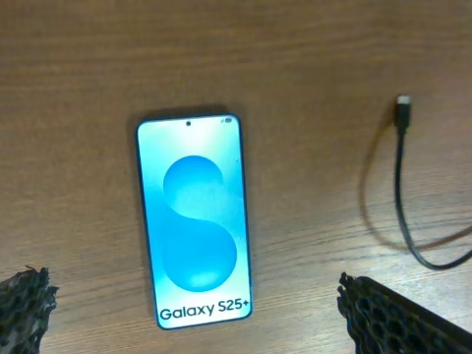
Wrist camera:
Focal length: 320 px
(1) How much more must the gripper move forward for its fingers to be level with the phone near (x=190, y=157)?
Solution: 142mm
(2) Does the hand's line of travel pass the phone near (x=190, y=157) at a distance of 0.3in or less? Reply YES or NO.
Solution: NO
